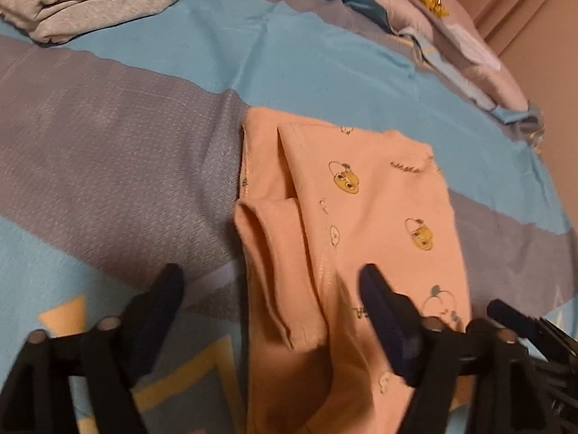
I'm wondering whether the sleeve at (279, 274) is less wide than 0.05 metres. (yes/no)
yes
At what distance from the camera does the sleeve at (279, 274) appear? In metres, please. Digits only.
0.125
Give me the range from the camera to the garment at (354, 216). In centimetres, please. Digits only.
16.6
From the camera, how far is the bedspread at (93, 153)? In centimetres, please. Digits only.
15.3
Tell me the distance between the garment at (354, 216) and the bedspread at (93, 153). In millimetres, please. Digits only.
174
